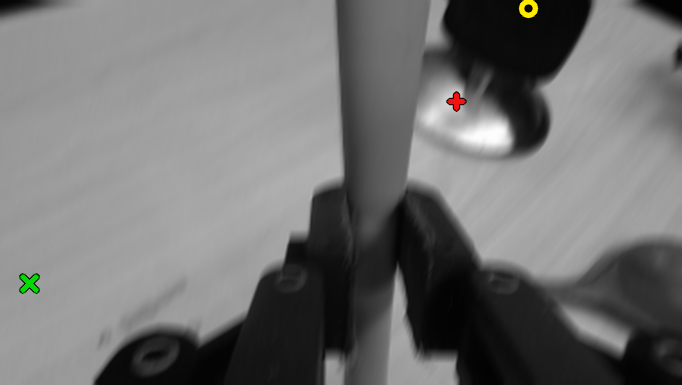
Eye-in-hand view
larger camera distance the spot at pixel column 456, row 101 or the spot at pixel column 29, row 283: spot at pixel column 456, row 101
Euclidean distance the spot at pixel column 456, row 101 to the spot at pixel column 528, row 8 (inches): 4.7
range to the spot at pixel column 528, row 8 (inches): 8.8
